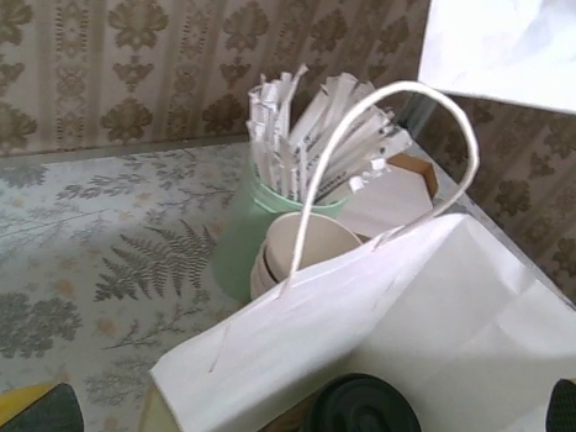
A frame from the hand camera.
How far from the camera would you say the spot at x=143, y=305 is in cm?
I'd say 48.2 cm.
What distance separates the white paper bag at x=422, y=301 from the camera in cm?
The depth is 33.0 cm.
Find the real distance, not the image one, between the white paper bag at x=422, y=301 and the spot at x=188, y=215. Answer in cm.
Approximately 34.0 cm.
The spot at x=554, y=194 from the spot at x=193, y=116, distance in cm?
Best guess: 59.0 cm.
Quick one: the spot at x=188, y=215 or the spot at x=501, y=226, which is farther out from the camera?
The spot at x=501, y=226 lies farther out.
How far off is the spot at x=554, y=194 from whoever took this picture in cm?
I'd say 77.6 cm.
Give the 3D distance separating the spot at x=501, y=226 and the spot at x=59, y=4. Answer in cm.
Around 76.2 cm, point to point.
Next, the distance between the spot at x=422, y=373 and the spot at x=143, y=305. Answer in cm.
Estimated: 28.0 cm.
